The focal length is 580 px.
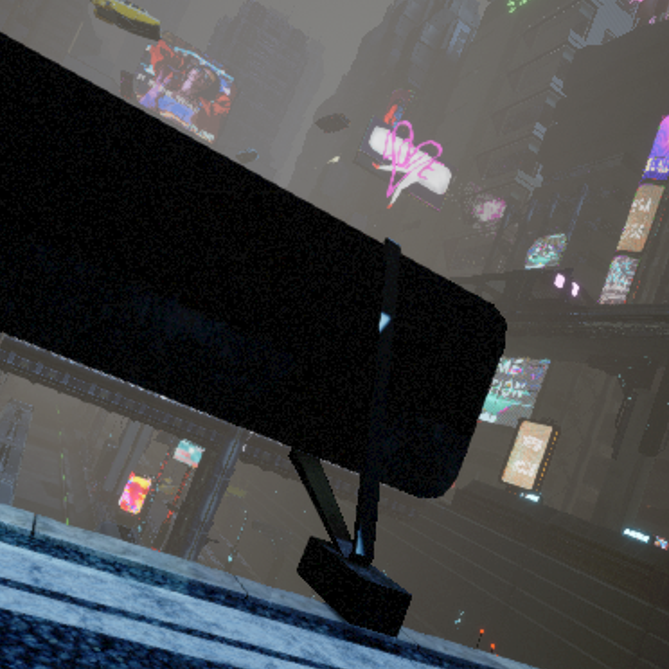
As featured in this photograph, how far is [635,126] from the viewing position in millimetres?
51503

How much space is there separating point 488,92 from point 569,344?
57357 millimetres

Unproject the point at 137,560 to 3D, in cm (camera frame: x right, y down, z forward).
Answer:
(-107, 122, 295)

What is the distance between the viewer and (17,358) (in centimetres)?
2494

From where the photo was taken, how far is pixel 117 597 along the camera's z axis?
243cm

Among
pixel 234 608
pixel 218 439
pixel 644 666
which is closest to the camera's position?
pixel 234 608

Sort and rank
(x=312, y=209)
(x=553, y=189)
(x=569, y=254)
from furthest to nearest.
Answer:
1. (x=553, y=189)
2. (x=569, y=254)
3. (x=312, y=209)

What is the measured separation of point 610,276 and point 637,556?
87.4ft

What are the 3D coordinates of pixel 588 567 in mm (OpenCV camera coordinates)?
(10823, 10265, 27383)

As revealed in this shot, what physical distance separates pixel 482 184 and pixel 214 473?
2214 inches

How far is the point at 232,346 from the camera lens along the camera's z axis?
485 centimetres

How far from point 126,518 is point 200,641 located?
46484 millimetres

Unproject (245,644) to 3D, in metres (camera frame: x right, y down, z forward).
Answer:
(-0.42, 1.42, 2.59)

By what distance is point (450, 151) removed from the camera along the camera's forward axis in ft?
275

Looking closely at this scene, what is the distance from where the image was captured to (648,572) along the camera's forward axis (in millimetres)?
24779

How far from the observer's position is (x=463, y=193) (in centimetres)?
7661

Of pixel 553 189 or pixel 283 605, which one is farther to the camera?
pixel 553 189

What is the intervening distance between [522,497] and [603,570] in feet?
19.3

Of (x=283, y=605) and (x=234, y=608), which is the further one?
(x=283, y=605)

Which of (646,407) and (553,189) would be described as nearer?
(646,407)

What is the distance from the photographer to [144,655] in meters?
2.06

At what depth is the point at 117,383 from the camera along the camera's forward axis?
26915 mm

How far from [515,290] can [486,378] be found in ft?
110
